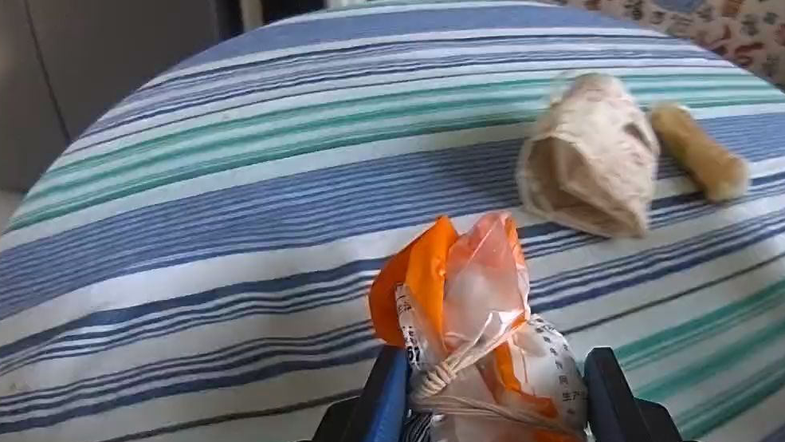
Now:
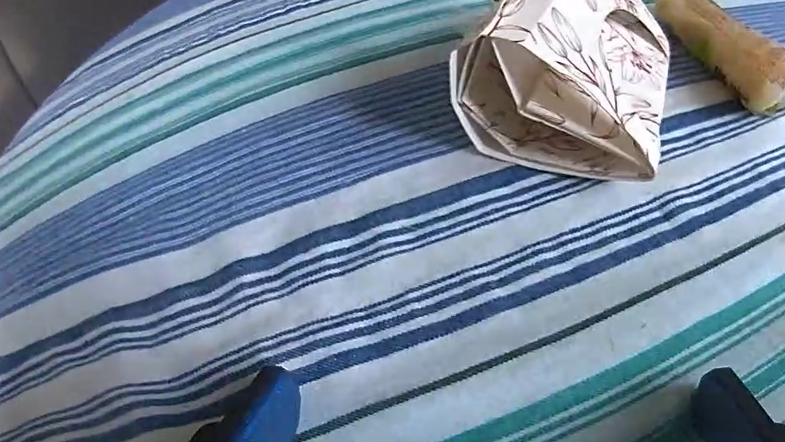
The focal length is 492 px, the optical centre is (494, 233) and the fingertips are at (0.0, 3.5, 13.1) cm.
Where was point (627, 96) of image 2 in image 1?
[631, 184]
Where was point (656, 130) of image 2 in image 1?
[646, 208]
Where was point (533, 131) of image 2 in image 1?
[564, 200]
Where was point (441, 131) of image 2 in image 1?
[500, 192]
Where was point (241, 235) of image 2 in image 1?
[359, 243]
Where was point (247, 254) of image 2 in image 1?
[365, 257]
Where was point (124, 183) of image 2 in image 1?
[239, 188]
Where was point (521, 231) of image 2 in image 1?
[556, 263]
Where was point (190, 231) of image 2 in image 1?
[314, 235]
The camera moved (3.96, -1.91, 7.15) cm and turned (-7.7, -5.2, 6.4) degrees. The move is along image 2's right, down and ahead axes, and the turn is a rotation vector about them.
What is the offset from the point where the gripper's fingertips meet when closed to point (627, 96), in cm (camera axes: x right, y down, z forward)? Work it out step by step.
Same point in image 1: (631, 184)
Lens distortion: small
With the camera's turn undone = (631, 184) rotated by (7.7, 5.2, -6.4) degrees = (674, 95)
Disparity in x = 674 − 627 = 47 px
Pixels from centre = 674 − 494 = 180 px
Depth = (focal length × move right − pixels from centre × move ahead) ÷ disparity = (492 × 3.96 − 180 × 7.15) ÷ 47 = (1948.32 − 1287) ÷ 47 = 661.32 ÷ 47 = 14.1 cm
Right of the camera ≈ 4.0 cm
Down from the camera ≈ -4.1 cm
Offset = (right, down, depth) − fingertips = (4.0, -4.1, 14.1) − (0.0, 3.5, 13.1) = (4.0, -7.6, 1.0) cm
Would the fingertips close on that exact spot? no
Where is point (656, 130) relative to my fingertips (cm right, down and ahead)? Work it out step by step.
Same point in image 1: (646, 208)
Lens distortion: small
With the camera's turn undone = (646, 208) rotated by (7.7, 5.2, -6.4) degrees = (692, 119)
Disparity in x = 692 − 656 = 36 px
Pixels from centre = 692 − 494 = 198 px
Depth = (focal length × move right − pixels from centre × move ahead) ÷ disparity = (492 × 3.96 − 198 × 7.15) ÷ 36 = (1948.32 − 1415.7) ÷ 36 = 532.62 ÷ 36 = 14.8 cm
Right of the camera ≈ 5.1 cm
Down from the camera ≈ -3.3 cm
Offset = (right, down, depth) − fingertips = (5.1, -3.3, 14.8) − (0.0, 3.5, 13.1) = (5.1, -6.8, 1.7) cm
Would the fingertips close on that exact spot? no
